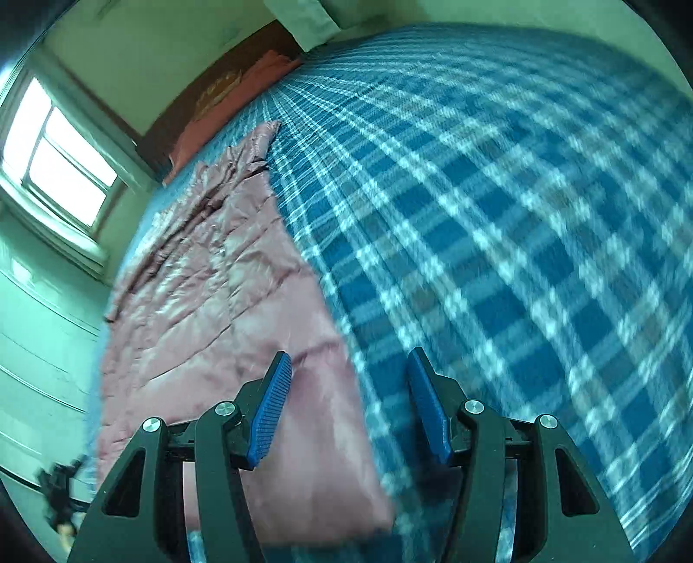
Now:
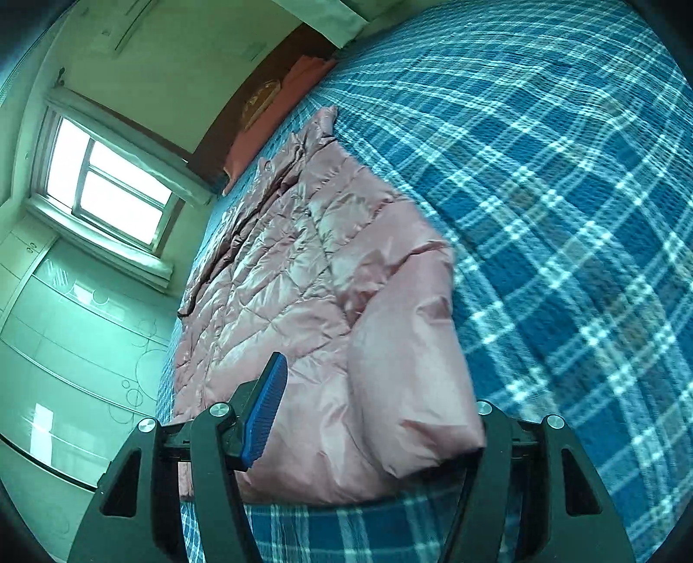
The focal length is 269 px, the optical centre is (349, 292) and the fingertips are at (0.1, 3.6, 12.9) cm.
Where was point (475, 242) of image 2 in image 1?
[366, 341]
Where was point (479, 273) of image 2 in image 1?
[365, 374]
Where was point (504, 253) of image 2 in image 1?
[391, 359]
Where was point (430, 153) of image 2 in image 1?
[345, 217]
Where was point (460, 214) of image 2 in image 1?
[357, 301]
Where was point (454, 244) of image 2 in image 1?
[345, 337]
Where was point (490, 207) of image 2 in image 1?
[389, 302]
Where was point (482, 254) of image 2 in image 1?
[370, 353]
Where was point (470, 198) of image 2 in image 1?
[371, 286]
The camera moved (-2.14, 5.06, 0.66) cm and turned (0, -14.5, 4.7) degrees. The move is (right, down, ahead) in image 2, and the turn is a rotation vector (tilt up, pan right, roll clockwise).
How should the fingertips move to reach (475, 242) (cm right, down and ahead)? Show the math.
In image 1: (366, 341)
Lens distortion: small
Without the rotation = (366, 341) rotated by (0, 14.5, -4.7) degrees = (441, 339)
Parallax in y = 339 - 242 = 97 px
Pixels from centre = 339 - 292 = 47 px
Depth = (focal length * move down - pixels from centre * move ahead) / parallax = (269 * 5.06 - 47 * 0.66) / 97 = (1361.14 - 31.02) / 97 = 1330.12 / 97 = 13.7 cm
Right of the camera ≈ 7.0 cm
Down from the camera ≈ -2.8 cm
From the fingertips = (right, down, depth) - fingertips = (7.0, -2.8, 13.7) - (0.1, 3.6, 12.9) = (6.9, -6.4, 0.8) cm
Between the fingers? no
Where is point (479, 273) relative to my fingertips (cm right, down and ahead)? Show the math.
In image 1: (365, 374)
Lens distortion: small
Without the rotation = (365, 374) rotated by (0, 14.5, -4.7) degrees = (443, 374)
Parallax in y = 374 - 273 = 101 px
Pixels from centre = 374 - 292 = 82 px
Depth = (focal length * move down - pixels from centre * move ahead) / parallax = (269 * 5.06 - 82 * 0.66) / 101 = (1361.14 - 54.12) / 101 = 1307.02 / 101 = 12.9 cm
Right of the camera ≈ 6.7 cm
Down from the camera ≈ -1.0 cm
From the fingertips = (right, down, depth) - fingertips = (6.7, -1.0, 12.9) - (0.1, 3.6, 12.9) = (6.6, -4.6, 0.0) cm
Between the fingers? no
